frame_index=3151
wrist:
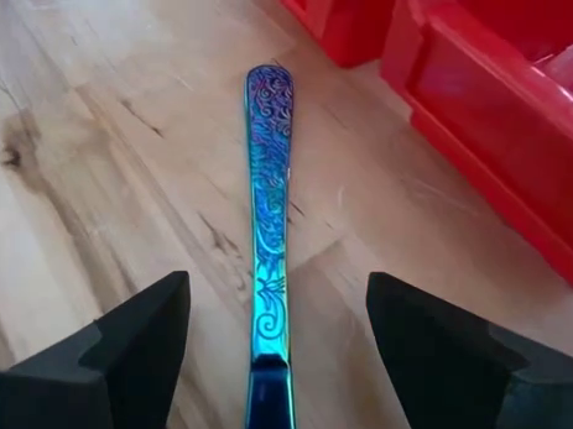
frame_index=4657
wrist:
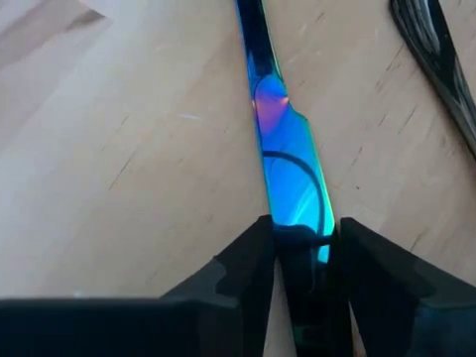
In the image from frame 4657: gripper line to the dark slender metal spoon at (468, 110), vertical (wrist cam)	4 cm up
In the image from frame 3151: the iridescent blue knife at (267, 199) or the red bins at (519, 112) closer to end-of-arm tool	the iridescent blue knife
